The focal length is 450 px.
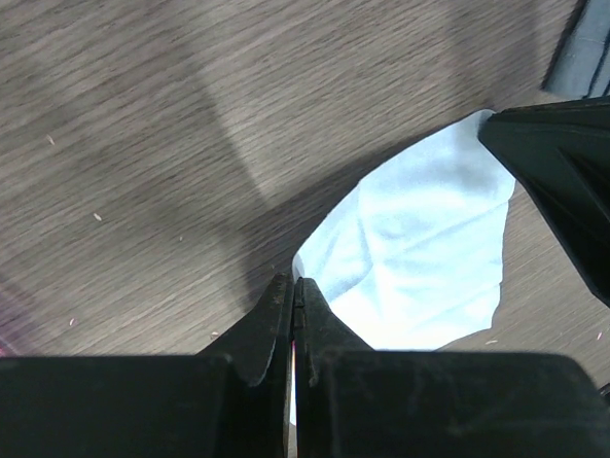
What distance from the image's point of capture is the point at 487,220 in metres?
0.21

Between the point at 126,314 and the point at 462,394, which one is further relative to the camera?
the point at 126,314

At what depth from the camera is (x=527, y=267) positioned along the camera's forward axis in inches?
9.84

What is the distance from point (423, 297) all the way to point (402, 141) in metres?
0.09

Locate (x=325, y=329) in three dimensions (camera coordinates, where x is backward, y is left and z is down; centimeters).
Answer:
(-9.3, -0.4, 2.1)

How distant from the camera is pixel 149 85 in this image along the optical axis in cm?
12.4

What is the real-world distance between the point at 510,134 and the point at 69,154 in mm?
150

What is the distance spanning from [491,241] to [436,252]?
1.28 inches

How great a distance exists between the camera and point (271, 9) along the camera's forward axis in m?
0.13

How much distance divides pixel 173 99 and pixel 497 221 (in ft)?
0.53

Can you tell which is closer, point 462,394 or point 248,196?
point 462,394

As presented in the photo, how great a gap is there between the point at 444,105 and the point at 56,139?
0.434 ft

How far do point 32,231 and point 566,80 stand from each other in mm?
204

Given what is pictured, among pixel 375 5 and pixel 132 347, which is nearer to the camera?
pixel 375 5

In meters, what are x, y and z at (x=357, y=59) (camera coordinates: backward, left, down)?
(-0.145, -0.017, -0.055)

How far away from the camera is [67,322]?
152mm

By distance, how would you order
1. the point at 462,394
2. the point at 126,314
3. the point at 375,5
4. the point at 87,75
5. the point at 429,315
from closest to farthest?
the point at 462,394 < the point at 87,75 < the point at 375,5 < the point at 126,314 < the point at 429,315

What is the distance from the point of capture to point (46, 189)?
0.13m

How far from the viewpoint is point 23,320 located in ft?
0.48

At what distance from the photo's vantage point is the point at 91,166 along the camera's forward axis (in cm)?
12.9

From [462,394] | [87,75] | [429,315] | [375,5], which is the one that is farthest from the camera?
[429,315]

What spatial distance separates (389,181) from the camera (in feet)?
0.58

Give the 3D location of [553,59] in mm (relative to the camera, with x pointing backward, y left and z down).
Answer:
(-178, -100, -68)
